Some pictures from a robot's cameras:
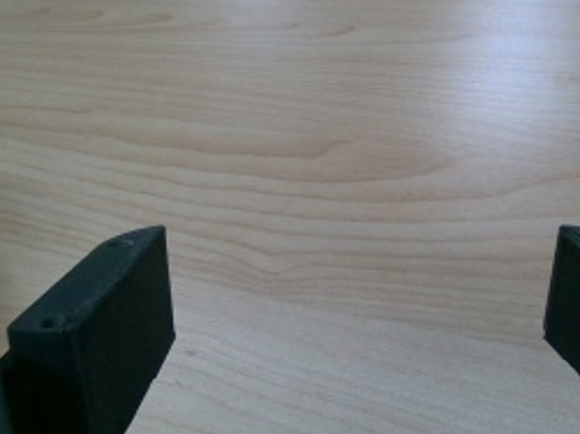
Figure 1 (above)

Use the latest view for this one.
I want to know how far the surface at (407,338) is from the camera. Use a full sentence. The surface at (407,338) has a depth from the camera of 0.163 m.
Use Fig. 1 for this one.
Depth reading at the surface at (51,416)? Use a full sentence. The camera is separated from the surface at (51,416) by 0.067 m.
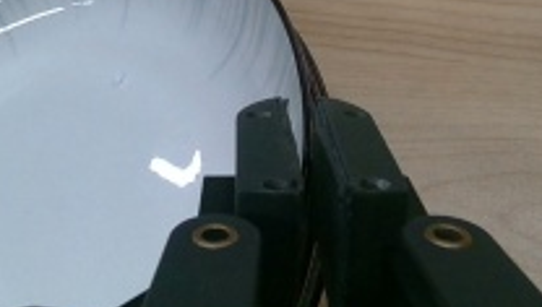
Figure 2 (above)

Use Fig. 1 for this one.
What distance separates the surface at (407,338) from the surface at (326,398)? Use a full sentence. A straight line from the surface at (407,338) to the surface at (326,398) would be 0.033 m long.
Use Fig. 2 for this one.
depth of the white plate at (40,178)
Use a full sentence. Along the camera's viewing axis, the white plate at (40,178) is 0.181 m out.
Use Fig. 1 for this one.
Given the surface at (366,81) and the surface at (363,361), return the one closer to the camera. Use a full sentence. For the surface at (366,81) versus the surface at (363,361), closer to the camera is the surface at (363,361).
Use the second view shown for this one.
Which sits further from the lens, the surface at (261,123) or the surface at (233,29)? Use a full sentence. Of the pair the surface at (233,29) and the surface at (261,123), the one farther out is the surface at (233,29).
